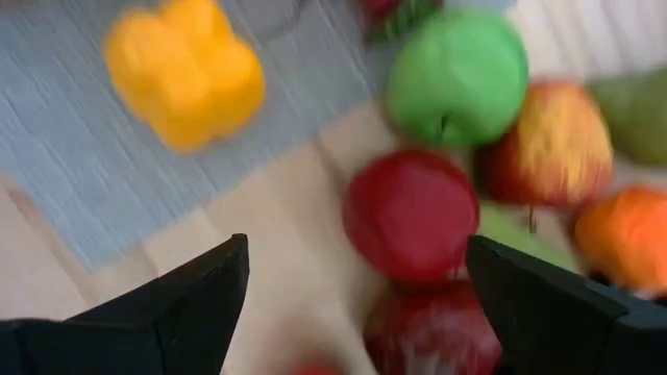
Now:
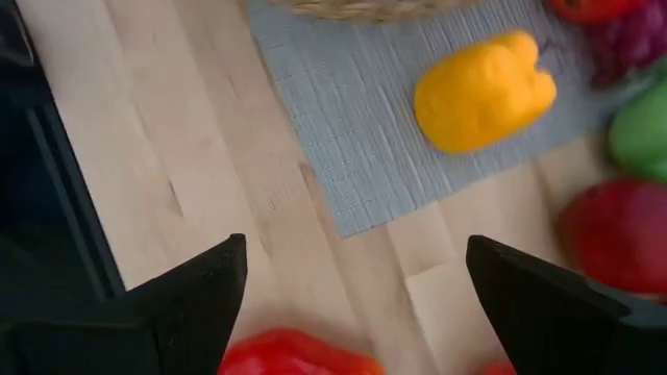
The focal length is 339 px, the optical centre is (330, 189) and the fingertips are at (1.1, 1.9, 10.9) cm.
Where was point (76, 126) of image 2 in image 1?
out of view
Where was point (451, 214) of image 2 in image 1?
[222, 218]
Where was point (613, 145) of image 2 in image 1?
[390, 109]
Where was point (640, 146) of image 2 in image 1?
[402, 109]
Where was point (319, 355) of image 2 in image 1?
out of view
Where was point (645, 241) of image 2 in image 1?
[401, 227]
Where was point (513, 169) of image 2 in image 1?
[288, 153]
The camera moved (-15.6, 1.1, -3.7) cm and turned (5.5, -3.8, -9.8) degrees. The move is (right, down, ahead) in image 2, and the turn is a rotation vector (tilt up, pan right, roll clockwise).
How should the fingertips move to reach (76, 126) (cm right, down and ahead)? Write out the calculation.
In image 1: out of view, so can't triangulate
Depth by eye ≈ 23.5 cm
Right of the camera ≈ -17.8 cm
Down from the camera ≈ -4.5 cm
Offset = (right, down, depth) − fingertips = (-17.8, -4.5, 23.5) − (1.1, 1.9, 10.9) = (-18.9, -6.4, 12.6) cm
Between the fingers? no
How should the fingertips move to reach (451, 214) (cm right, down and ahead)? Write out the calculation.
In image 1: (222, 218)
Lens distortion: small
Without the rotation = (222, 218) rotated by (-5.5, 3.8, 9.8) degrees = (239, 233)
Parallax in x = 239 − 451 = -212 px
Pixels from centre = 239 − 330 = -91 px
Depth = (focal length × move right − pixels from centre × move ahead) ÷ parallax = (339 × (-15.6) − (-91) × (-3.7)) ÷ (-212) = (-5288.4 − 336.7) ÷ (-212) = -5625.1 ÷ (-212) = 26.5 cm
Right of the camera = (x − centre x) × depth ÷ focal length = (451 − 330) × 26.5 ÷ 339 = 9.5 cm
Down from the camera = (y − centre y) × depth ÷ focal length = (214 − 189) × 26.5 ÷ 339 = 2.0 cm
Offset = (right, down, depth) − fingertips = (9.5, 2.0, 26.5) − (1.1, 1.9, 10.9) = (8.4, 0.1, 15.6) cm
Between the fingers? no
